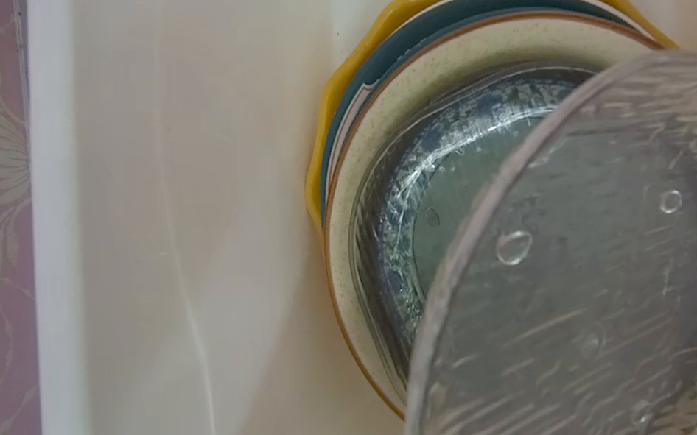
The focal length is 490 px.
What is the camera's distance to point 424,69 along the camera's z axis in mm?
206

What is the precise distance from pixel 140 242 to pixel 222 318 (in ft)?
0.15

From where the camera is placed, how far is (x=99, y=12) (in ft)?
0.47

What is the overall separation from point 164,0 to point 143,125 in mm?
42

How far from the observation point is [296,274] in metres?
0.24

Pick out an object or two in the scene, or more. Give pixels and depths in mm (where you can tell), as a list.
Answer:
- dark-rimmed plate [395, 59]
- wavy-edged yellow plate [346, 79]: 246 mm
- speckled cream plate [362, 163]: 219 mm
- clear glass plate [607, 307]

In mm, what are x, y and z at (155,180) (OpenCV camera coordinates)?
(-58, -11, 162)

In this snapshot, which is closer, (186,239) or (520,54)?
(186,239)

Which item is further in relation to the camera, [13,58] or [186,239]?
[13,58]

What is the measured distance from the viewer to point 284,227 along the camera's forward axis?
238 mm

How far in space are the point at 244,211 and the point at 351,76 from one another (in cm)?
8.5

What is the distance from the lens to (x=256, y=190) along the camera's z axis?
21.7 centimetres

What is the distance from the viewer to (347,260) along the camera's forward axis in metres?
0.23

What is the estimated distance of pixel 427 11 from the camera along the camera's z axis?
0.22 metres

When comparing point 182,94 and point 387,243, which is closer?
point 182,94

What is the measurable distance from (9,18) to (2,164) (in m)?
0.12

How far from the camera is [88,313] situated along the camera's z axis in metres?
0.14

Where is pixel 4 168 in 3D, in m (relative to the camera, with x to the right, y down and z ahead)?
(-0.259, -0.037, 0.419)
